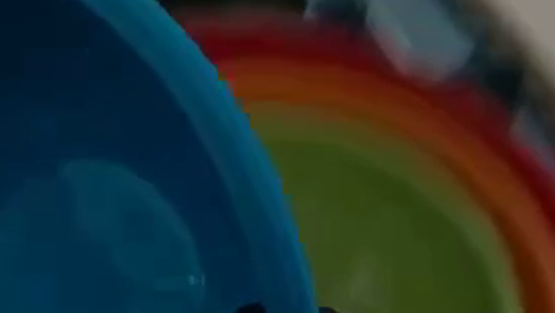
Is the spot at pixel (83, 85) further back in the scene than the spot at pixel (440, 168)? no
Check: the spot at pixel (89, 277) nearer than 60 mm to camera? no
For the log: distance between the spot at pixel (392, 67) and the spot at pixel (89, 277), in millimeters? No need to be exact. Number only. 225
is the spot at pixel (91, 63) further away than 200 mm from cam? no
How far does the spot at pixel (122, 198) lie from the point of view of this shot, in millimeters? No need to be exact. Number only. 145
